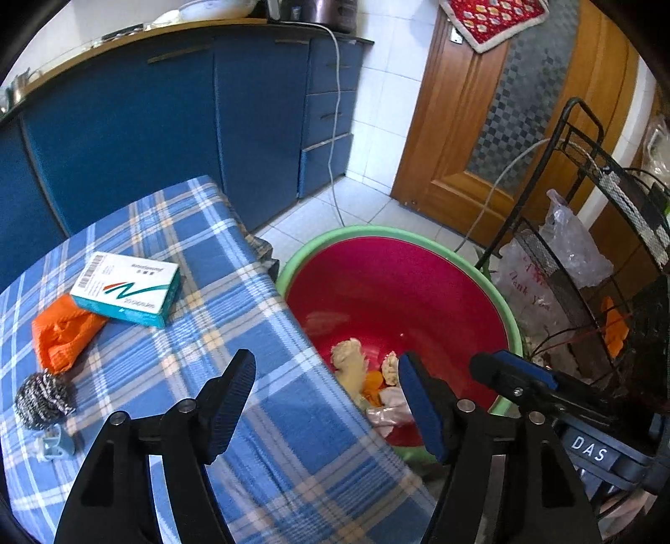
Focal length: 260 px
Query: How far does the spot at (291, 232) lie from the point of view of this shot? (in cm) Roughly is fine. Answer in JSON.
Result: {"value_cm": 104}
Query: Need depth of the spot at (510, 290) from the camera. (in cm) Roughly is fine. Answer in JSON.
Result: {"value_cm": 47}
Query: Okay, how far behind the spot at (266, 481) does the spot at (353, 129) sit? (in cm) Roughly is fine. Answer in JSON.
Result: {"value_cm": 102}
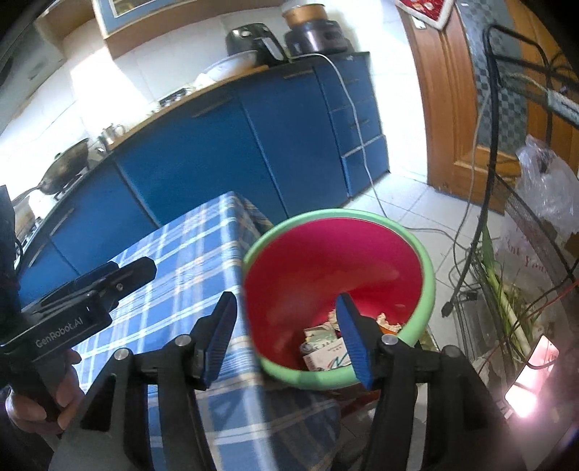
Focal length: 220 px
Query: How far does the spot at (247, 164) lie from the point of view of this shot? (in cm) Roughly is fine. Answer in JSON.
Result: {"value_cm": 78}
Query: Need depth of the spot at (466, 230) from the camera. (in cm) Roughly is fine. Answer in JSON.
Result: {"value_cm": 78}
Query: Okay, how far behind the spot at (252, 297) does the spot at (315, 353) sit? (in cm) Roughly is fine. Answer in JSON.
Result: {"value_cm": 7}
